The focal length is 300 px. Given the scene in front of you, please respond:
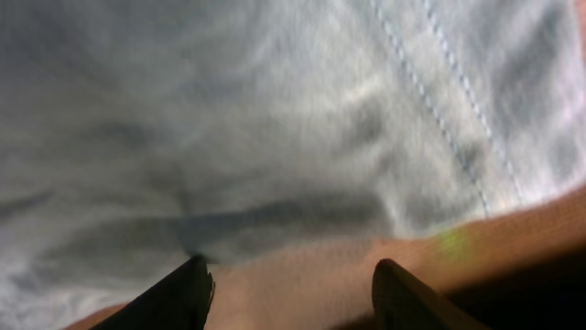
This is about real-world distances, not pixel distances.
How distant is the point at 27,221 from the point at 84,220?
0.022m

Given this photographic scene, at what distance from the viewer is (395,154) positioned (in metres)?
0.061

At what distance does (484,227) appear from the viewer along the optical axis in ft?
0.272

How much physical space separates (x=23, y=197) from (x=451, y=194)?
0.118 metres

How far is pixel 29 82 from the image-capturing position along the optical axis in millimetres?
61

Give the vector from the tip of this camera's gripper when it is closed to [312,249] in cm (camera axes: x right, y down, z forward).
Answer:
(0.8, -0.6, 0.4)

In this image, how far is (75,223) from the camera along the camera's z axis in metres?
0.097

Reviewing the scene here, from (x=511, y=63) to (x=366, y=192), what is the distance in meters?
0.036

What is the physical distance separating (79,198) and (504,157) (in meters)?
0.110

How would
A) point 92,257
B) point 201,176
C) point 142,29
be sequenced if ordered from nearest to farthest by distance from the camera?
1. point 142,29
2. point 201,176
3. point 92,257

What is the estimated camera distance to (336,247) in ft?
0.319

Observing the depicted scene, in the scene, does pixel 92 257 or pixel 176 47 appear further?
pixel 92 257

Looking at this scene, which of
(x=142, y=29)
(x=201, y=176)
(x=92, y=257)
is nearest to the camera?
(x=142, y=29)

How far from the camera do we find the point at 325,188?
71 millimetres

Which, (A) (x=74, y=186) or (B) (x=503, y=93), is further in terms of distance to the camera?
(A) (x=74, y=186)

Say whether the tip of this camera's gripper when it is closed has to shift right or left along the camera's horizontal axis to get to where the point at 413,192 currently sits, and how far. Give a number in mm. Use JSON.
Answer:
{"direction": "right", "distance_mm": 27}

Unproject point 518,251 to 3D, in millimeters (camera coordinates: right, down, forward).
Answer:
(70, 27, 90)

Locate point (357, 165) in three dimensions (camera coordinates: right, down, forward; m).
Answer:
(0.015, 0.000, 0.065)

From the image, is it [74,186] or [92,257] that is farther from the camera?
[92,257]

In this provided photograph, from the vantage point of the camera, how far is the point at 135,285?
0.119 metres

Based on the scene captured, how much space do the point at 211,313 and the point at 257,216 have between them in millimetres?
93

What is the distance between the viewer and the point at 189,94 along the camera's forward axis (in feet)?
0.195

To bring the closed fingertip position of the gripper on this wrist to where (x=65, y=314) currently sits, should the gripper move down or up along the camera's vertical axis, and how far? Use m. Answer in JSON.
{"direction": "down", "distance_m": 0.046}

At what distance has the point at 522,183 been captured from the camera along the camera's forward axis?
6.1 centimetres

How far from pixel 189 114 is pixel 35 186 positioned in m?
0.060

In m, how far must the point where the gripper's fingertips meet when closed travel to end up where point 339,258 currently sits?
0.018

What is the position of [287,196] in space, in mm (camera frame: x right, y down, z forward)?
(-1, 8, 76)
